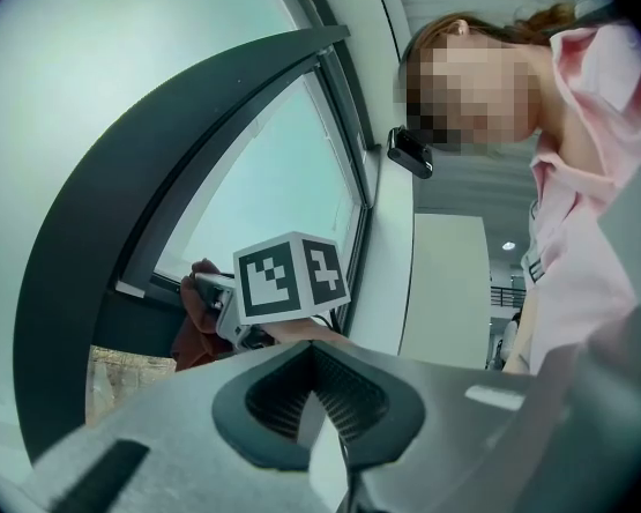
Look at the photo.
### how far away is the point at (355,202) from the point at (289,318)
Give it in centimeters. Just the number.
102.8

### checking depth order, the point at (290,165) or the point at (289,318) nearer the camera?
point at (289,318)

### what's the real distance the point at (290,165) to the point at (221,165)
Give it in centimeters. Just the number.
24.0

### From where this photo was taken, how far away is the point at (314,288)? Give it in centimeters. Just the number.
12.8

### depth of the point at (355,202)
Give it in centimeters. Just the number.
104.8

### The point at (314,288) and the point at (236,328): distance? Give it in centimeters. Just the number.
8.2

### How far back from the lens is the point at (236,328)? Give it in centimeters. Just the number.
13.9

